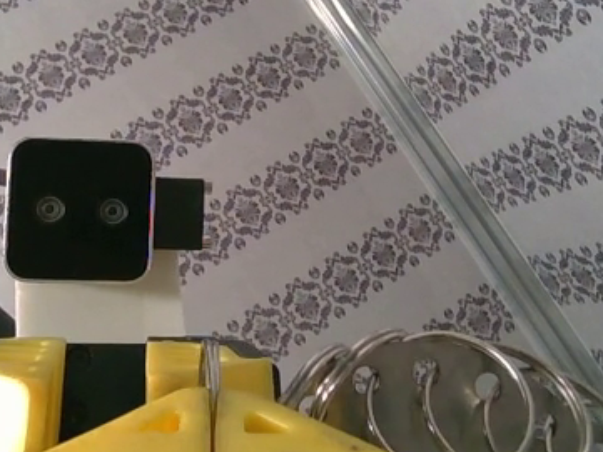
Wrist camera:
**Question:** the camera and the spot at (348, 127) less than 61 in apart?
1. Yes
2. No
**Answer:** 1. Yes

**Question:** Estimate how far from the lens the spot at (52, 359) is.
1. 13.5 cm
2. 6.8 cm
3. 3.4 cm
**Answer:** 1. 13.5 cm

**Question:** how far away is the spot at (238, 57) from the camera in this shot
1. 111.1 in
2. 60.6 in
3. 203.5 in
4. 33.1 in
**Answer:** 4. 33.1 in

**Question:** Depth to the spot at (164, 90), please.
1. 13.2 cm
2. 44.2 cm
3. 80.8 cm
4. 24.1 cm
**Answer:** 3. 80.8 cm

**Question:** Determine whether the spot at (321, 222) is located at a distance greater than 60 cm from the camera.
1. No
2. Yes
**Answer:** 2. Yes

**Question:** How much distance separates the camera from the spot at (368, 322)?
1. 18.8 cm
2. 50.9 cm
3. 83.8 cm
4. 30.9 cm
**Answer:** 3. 83.8 cm

